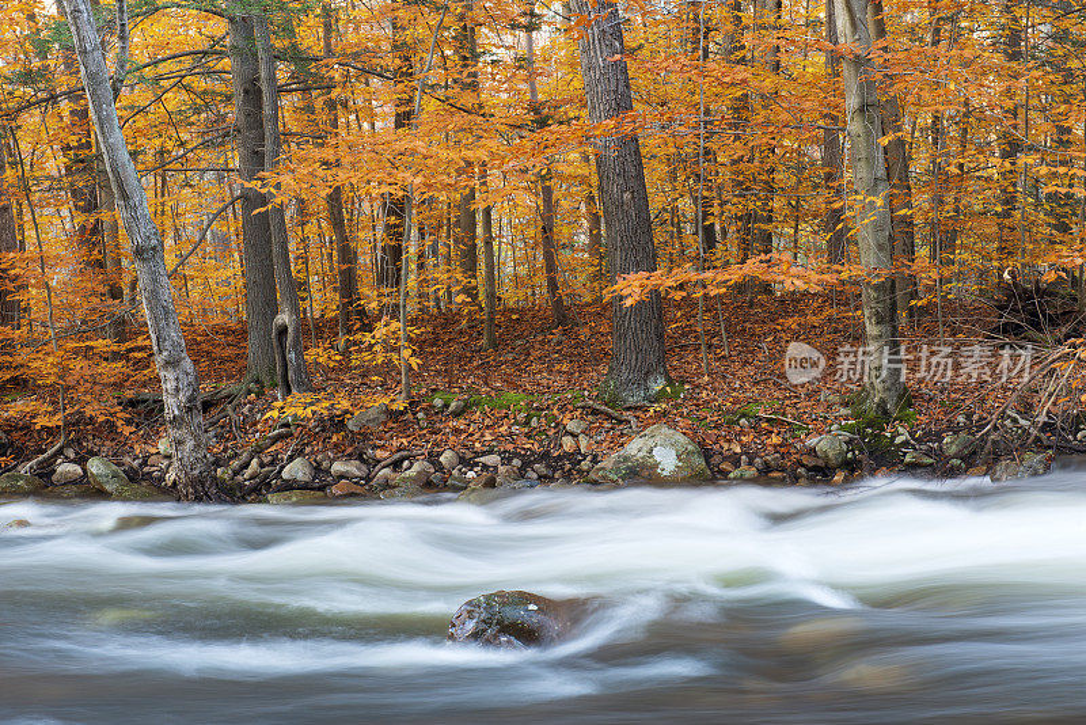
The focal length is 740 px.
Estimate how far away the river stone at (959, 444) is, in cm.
756.6
